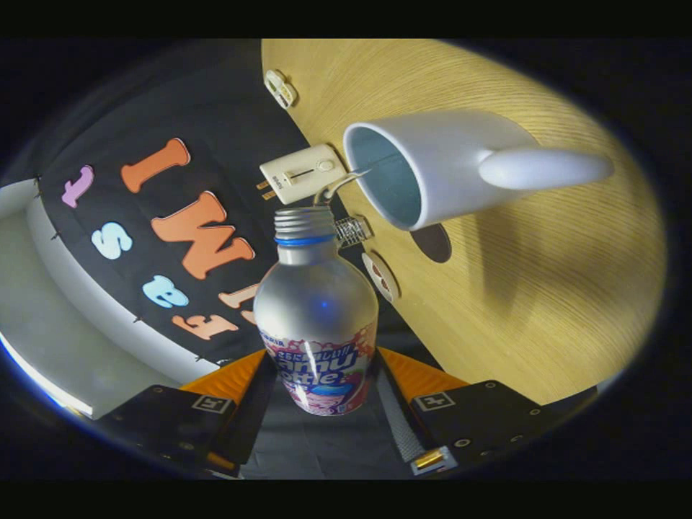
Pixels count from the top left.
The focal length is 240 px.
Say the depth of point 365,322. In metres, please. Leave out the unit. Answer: 0.113
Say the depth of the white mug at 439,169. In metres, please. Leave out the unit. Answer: 0.092
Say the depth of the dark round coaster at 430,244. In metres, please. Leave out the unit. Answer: 0.325
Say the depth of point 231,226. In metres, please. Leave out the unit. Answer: 0.807
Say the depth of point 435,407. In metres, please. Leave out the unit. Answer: 0.069
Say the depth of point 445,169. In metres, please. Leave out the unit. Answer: 0.092
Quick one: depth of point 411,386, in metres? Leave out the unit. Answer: 0.095
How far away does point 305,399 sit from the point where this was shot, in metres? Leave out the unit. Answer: 0.124
